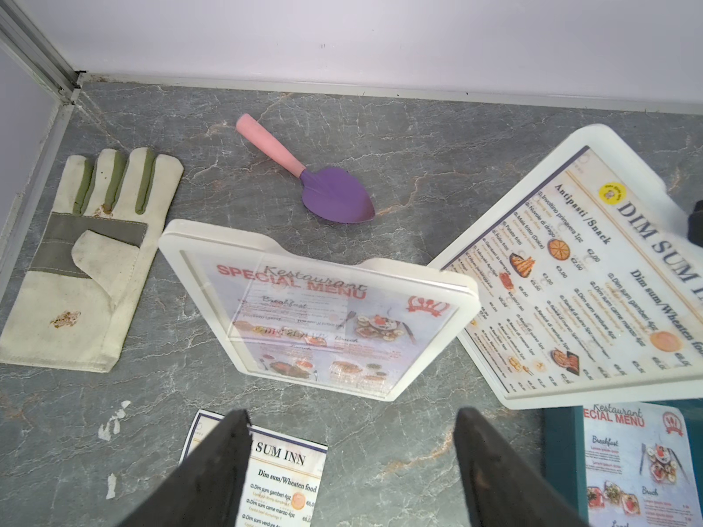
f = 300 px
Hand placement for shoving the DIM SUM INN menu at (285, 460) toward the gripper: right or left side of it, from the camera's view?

Left.

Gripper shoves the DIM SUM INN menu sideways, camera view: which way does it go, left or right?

Left.

